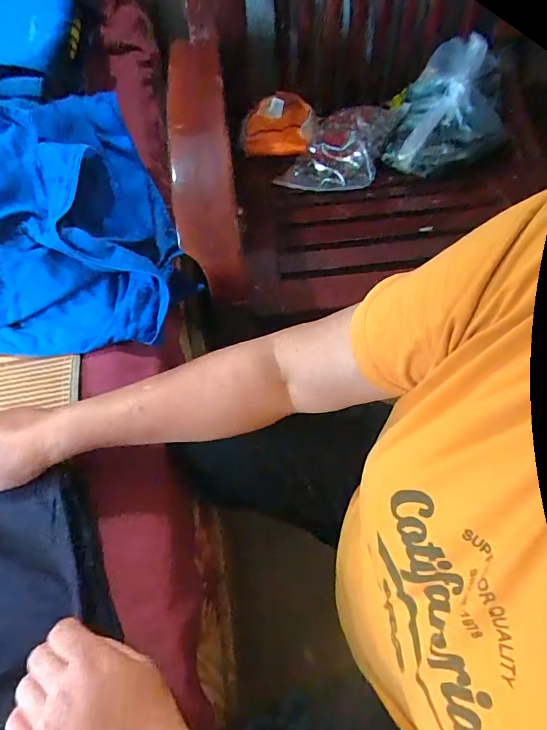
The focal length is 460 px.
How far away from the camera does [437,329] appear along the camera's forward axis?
0.967 feet

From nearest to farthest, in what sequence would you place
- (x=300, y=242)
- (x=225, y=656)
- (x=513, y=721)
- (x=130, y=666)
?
(x=513, y=721) → (x=130, y=666) → (x=225, y=656) → (x=300, y=242)

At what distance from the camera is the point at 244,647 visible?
2.421 feet

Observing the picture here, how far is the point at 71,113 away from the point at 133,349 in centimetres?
30.4

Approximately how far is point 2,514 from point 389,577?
34.8 cm

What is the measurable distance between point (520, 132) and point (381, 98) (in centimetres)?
43.9

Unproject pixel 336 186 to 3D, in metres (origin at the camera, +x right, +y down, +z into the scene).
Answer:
(0.112, -0.317, 0.809)

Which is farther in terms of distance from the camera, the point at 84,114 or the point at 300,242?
the point at 300,242

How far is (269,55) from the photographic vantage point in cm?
93.4

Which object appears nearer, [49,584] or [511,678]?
[511,678]

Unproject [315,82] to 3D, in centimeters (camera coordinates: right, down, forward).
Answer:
(9.3, -63.0, 101.6)

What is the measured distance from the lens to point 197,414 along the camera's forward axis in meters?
0.431

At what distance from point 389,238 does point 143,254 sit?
1.318 ft

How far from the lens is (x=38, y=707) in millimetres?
322

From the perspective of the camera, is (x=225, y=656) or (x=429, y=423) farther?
(x=225, y=656)

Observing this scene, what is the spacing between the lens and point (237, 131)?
0.860 m

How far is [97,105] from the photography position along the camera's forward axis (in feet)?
1.867

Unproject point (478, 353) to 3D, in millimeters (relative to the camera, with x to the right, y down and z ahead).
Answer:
(121, -7, 269)

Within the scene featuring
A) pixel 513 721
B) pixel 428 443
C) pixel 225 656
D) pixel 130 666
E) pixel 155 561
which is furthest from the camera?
pixel 225 656

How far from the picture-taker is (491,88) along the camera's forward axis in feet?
2.452

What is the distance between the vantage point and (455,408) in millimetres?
285

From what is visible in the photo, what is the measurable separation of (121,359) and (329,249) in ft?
1.254

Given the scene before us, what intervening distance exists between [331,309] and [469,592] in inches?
19.90
